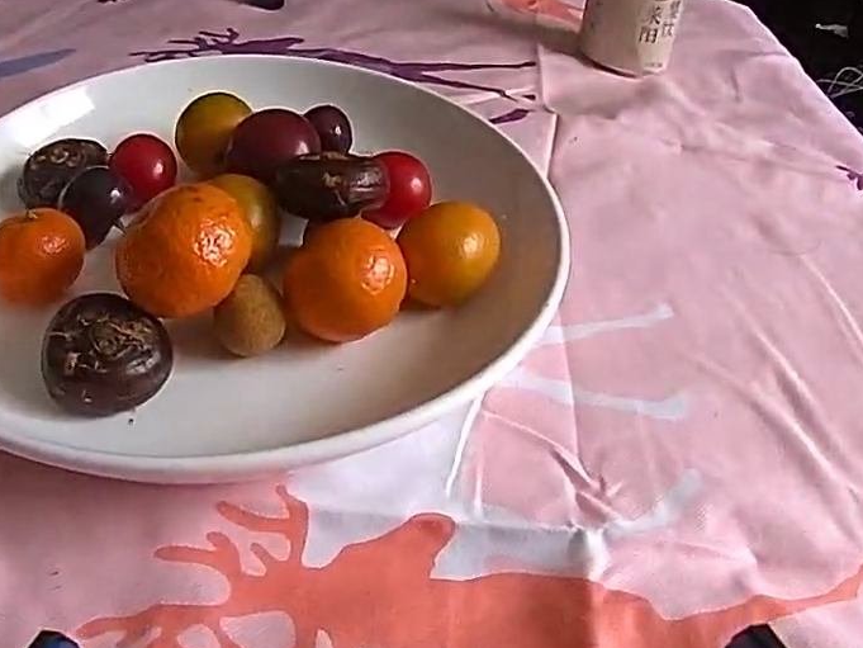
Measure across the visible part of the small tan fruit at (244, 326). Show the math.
Real size ≈ 2.5 cm
Endpoints: (223, 348), (278, 293)
Size in pixels = sqrt((278 - 223)^2 + (348 - 293)^2) = 78 px
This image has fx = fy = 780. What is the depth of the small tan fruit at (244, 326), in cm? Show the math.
Distance from the camera = focal length * real size / size in pixels = 780 * 2.5 / 78 = 25.0 cm
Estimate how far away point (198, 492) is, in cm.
22.0
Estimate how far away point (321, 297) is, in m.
0.241
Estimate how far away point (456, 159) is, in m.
0.322
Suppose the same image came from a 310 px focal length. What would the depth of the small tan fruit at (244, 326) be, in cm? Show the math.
Distance from the camera = focal length * real size / size in pixels = 310 * 2.5 / 78 = 9.9 cm
